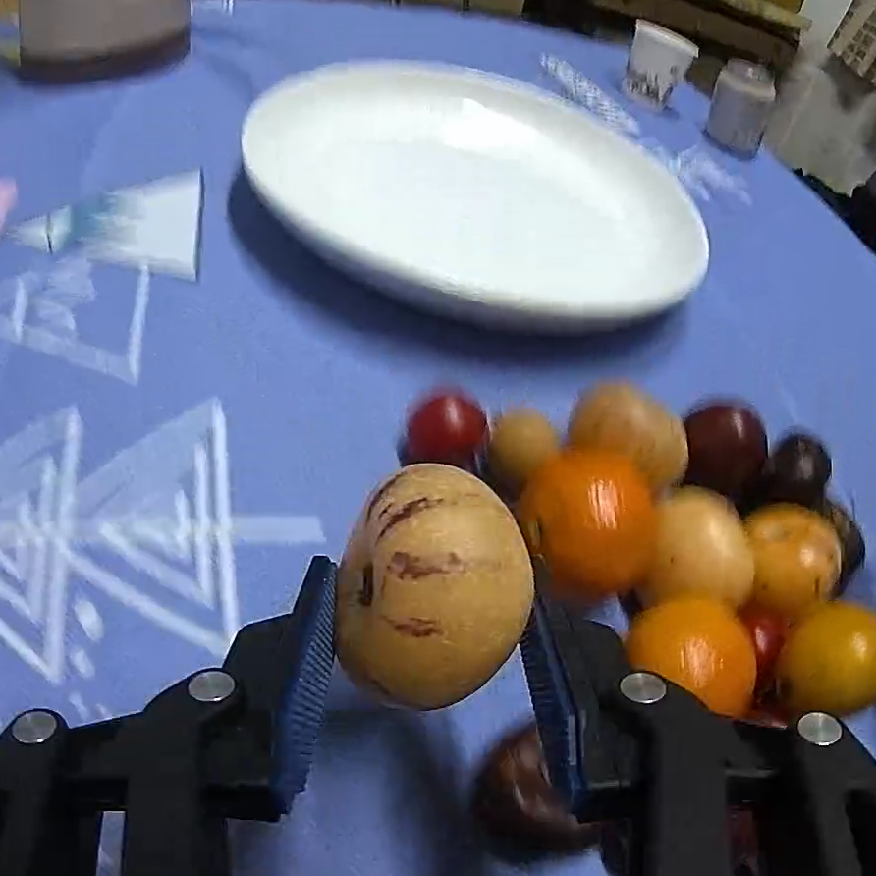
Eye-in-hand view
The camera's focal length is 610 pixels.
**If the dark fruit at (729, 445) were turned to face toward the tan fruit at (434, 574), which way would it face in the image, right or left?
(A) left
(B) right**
A

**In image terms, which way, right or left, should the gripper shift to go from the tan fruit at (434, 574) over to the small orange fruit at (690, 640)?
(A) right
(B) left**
A

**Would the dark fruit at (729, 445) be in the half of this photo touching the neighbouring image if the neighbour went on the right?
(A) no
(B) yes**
B

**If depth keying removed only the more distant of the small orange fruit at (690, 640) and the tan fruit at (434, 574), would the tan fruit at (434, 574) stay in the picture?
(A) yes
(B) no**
A

